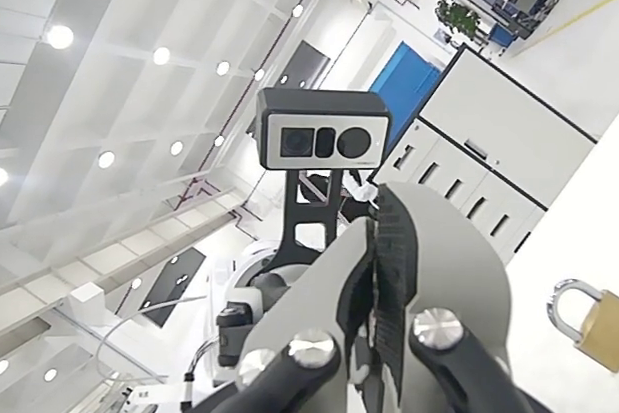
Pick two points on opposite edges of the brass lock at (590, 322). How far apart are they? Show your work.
Actual span: about 4.3 cm
Edge pixels: (575, 346), (611, 292)
Span in pixels = sqrt((611 - 575)^2 + (346 - 292)^2) = 65 px
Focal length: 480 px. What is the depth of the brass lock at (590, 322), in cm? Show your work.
Distance from the camera = focal length * actual span / span in pixels = 480 * 4.3 / 65 = 31.8 cm
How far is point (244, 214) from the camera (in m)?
6.200
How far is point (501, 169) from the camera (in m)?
1.999
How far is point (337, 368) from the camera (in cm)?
8.5
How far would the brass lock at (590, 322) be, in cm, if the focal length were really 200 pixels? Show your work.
Distance from the camera = focal length * actual span / span in pixels = 200 * 4.3 / 65 = 13.2 cm
